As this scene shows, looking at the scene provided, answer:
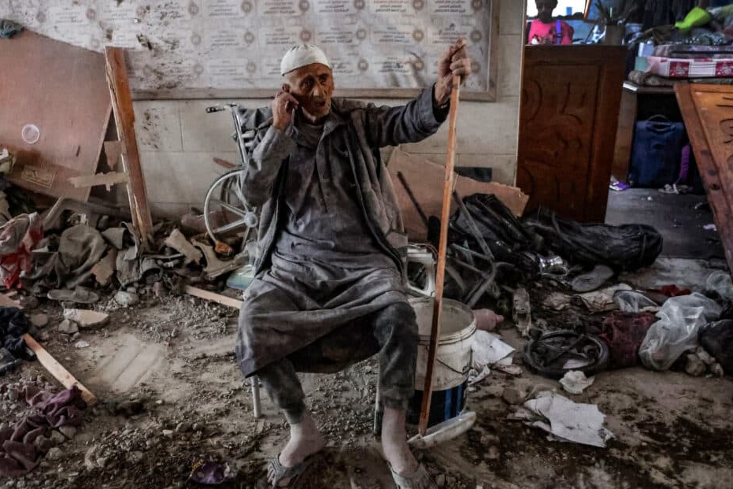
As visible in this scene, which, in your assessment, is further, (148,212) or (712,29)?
(712,29)

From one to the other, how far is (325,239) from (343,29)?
2.34m

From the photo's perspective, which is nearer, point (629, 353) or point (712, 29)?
point (629, 353)

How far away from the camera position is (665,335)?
3315 mm

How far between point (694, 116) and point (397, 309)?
10.2 feet

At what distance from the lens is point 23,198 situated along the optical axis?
487 cm

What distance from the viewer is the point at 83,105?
4.86m

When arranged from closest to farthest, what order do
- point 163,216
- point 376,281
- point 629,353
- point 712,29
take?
point 376,281
point 629,353
point 163,216
point 712,29

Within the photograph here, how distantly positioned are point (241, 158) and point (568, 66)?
268 centimetres

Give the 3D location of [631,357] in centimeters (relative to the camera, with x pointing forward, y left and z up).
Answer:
(329, -138, -59)

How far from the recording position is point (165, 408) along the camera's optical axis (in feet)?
9.70

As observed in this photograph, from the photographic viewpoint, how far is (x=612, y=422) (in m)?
2.82

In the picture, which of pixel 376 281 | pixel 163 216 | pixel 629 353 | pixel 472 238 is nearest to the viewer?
pixel 376 281

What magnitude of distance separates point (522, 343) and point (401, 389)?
1468mm

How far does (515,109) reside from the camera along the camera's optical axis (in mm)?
4521

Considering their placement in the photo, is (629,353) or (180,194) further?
(180,194)

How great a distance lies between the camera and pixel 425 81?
4492mm

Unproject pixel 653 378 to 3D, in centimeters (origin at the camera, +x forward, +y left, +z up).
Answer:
(320, -145, -68)

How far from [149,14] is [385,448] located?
375cm

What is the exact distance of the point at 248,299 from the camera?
249cm

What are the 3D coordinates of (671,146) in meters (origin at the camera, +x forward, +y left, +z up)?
(6.89, -3.29, 1.06)

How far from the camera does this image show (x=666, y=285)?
14.3 ft

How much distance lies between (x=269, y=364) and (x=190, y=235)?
282cm
